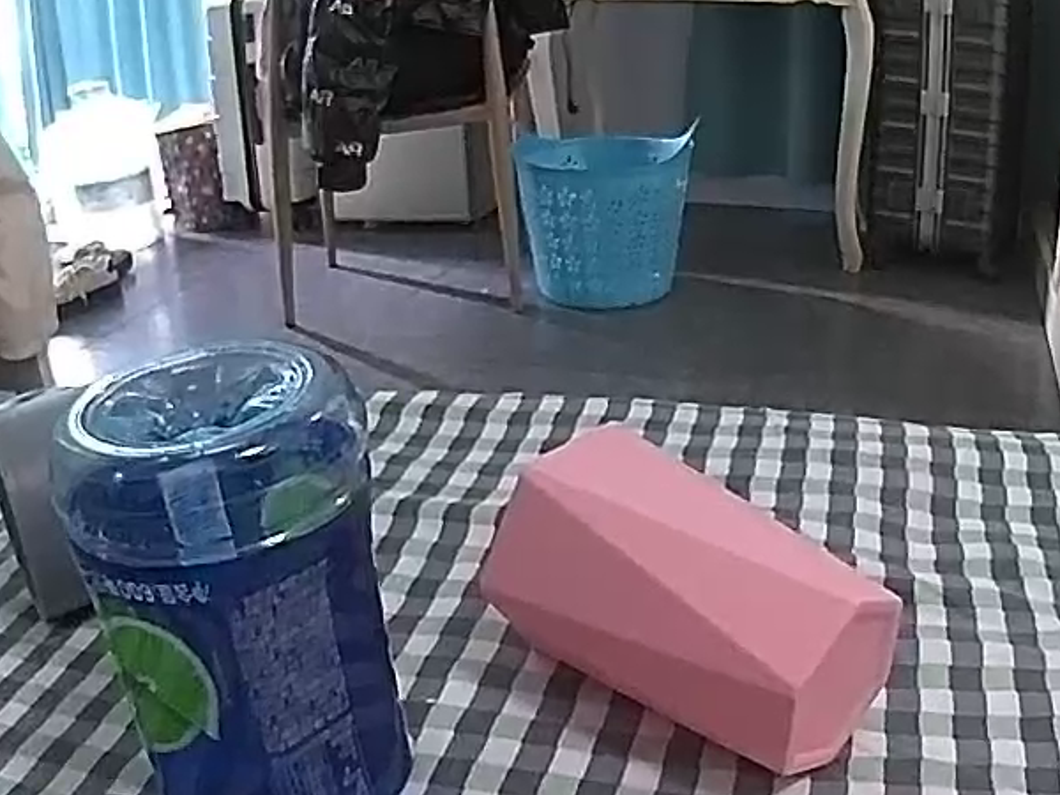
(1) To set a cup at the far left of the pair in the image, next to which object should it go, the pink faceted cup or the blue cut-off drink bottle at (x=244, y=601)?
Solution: The blue cut-off drink bottle.
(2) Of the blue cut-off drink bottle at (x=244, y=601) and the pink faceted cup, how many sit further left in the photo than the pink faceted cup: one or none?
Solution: One.
